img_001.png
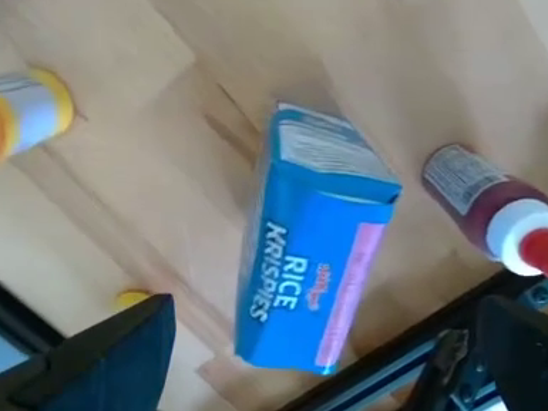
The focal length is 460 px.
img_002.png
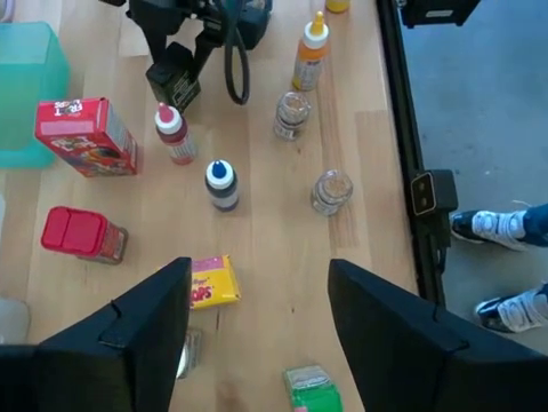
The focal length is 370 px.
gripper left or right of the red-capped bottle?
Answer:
Right
